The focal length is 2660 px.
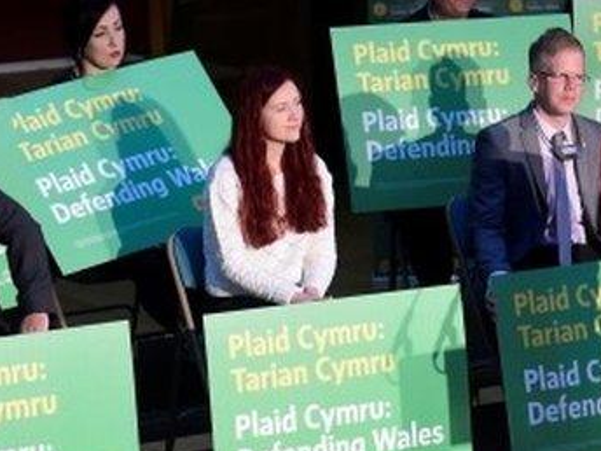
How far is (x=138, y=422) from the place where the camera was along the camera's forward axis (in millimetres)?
8352

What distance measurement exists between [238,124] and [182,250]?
447 millimetres

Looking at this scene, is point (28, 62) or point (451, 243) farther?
point (28, 62)

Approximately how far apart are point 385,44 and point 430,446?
5.90 feet

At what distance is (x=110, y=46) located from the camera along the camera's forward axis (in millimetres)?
8558

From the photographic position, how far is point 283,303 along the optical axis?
771cm

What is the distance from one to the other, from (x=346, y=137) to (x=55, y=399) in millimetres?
2075

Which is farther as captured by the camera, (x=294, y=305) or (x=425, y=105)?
(x=425, y=105)

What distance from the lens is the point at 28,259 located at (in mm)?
7722

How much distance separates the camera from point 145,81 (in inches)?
337

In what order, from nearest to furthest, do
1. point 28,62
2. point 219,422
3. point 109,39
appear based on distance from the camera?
1. point 219,422
2. point 109,39
3. point 28,62

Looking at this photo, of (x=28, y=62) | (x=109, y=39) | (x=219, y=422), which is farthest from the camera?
(x=28, y=62)

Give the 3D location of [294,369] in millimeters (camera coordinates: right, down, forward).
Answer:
(-17, 395, 7296)

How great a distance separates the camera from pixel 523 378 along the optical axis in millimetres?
7677

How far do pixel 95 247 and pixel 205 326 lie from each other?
1.28 m

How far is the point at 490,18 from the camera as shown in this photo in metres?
9.08

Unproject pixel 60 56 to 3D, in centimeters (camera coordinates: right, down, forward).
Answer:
(-121, -85, 1349)

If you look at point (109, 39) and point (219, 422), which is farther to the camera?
point (109, 39)

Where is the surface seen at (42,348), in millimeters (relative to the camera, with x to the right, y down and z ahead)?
(-677, 324, 7020)

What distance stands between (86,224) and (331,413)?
4.47 feet

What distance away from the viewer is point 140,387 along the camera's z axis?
29.2ft

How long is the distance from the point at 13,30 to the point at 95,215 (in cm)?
516

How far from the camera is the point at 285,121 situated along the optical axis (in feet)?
25.5
